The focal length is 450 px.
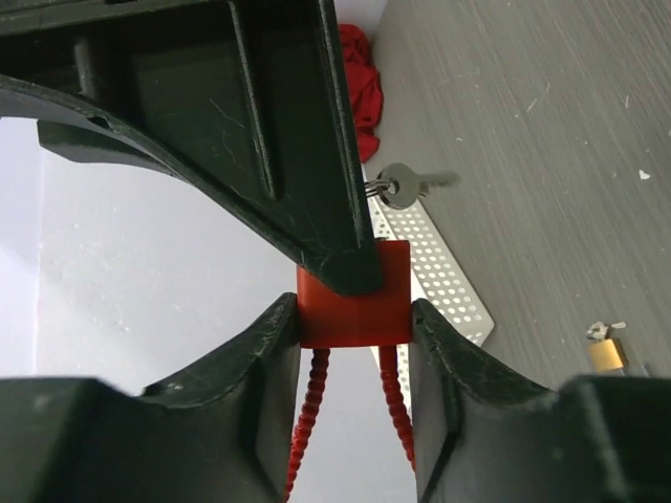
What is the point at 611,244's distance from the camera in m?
0.393

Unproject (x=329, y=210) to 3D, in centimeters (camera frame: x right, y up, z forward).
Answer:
(-0.1, 1.1, 12.0)

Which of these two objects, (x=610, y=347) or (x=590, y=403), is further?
(x=610, y=347)

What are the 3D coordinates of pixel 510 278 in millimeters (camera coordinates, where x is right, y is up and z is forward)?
(207, -32, 526)

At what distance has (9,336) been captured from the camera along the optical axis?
67.3 centimetres

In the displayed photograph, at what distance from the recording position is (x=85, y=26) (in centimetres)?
10.8

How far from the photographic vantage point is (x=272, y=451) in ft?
0.323

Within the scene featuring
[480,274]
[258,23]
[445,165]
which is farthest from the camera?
[445,165]

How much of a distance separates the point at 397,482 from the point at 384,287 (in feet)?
2.304

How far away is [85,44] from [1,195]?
31.56 inches

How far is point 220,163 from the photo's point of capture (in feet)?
0.390

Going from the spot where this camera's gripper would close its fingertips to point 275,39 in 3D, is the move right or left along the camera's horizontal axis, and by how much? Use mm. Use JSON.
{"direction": "left", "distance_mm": 21}

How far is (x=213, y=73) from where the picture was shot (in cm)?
11.9

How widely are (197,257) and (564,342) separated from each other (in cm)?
58.8

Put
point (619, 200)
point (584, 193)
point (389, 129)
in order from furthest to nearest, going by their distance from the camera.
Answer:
1. point (389, 129)
2. point (584, 193)
3. point (619, 200)

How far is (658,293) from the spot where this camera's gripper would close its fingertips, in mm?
332

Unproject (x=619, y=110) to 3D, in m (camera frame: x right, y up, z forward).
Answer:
(0.245, 0.122, 0.376)

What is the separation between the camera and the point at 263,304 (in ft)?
2.587

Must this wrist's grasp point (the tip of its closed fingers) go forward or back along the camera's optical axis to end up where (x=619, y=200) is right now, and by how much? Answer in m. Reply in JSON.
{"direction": "forward", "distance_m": 0.233}

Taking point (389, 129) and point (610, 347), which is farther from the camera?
point (389, 129)

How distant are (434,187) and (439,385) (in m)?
0.610

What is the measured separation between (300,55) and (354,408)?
711mm

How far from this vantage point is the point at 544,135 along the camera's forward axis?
45.8 centimetres

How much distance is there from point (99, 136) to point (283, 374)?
0.331 feet

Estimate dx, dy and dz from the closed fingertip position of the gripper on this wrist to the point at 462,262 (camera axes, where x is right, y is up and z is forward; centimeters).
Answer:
(17.1, 0.4, 46.8)

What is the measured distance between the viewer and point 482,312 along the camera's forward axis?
566 mm
